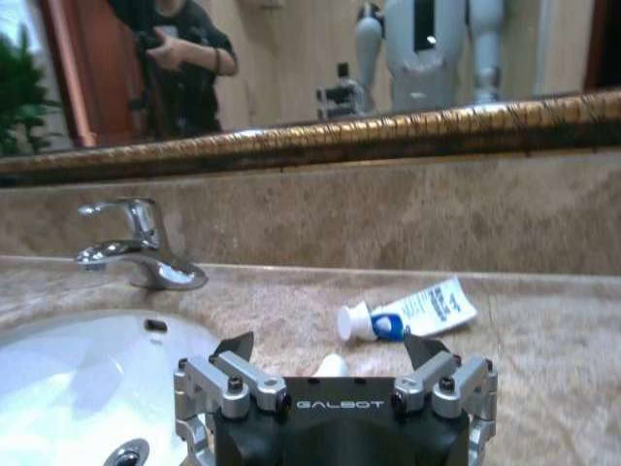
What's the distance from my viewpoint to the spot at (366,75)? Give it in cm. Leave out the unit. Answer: 132.1
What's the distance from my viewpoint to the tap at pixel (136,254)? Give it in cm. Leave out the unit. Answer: 47.2
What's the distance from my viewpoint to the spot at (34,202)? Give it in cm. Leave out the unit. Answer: 70.3
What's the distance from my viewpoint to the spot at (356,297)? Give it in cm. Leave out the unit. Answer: 43.9
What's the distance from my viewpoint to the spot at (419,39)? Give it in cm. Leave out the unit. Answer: 113.8
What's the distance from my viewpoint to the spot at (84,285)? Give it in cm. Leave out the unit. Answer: 57.7
